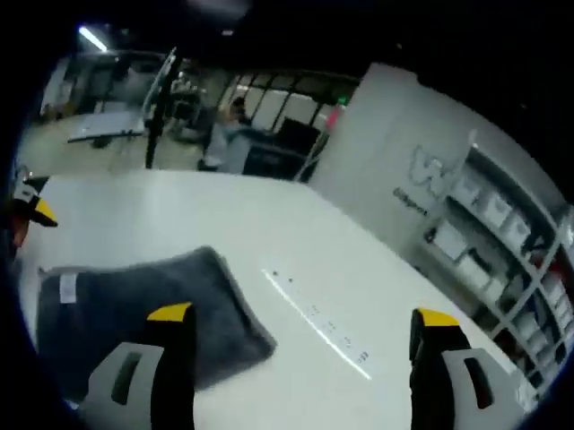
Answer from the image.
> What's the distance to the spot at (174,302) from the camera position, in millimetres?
189 mm
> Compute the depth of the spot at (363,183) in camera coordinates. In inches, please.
94.8 in
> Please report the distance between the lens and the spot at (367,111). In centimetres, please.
216.6 cm
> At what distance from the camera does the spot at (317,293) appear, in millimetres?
358 mm
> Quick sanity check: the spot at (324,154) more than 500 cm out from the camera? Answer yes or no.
no
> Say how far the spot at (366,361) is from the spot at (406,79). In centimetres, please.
303.8 cm
